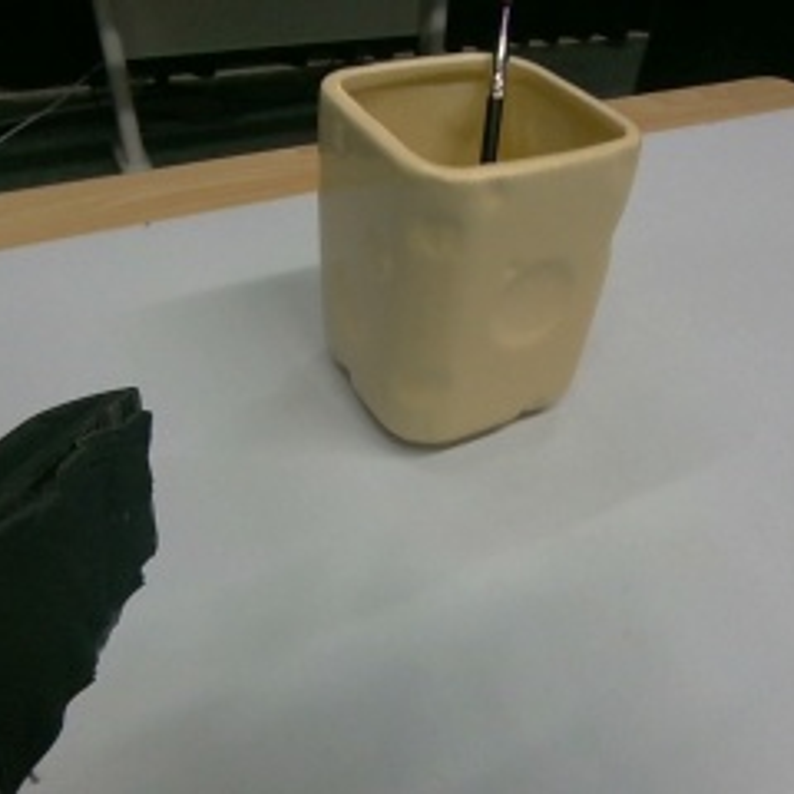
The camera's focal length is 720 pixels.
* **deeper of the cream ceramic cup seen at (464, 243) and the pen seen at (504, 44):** the pen
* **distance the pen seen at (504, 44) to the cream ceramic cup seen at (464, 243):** 4.0 inches
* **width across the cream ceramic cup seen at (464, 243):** 3.8 inches
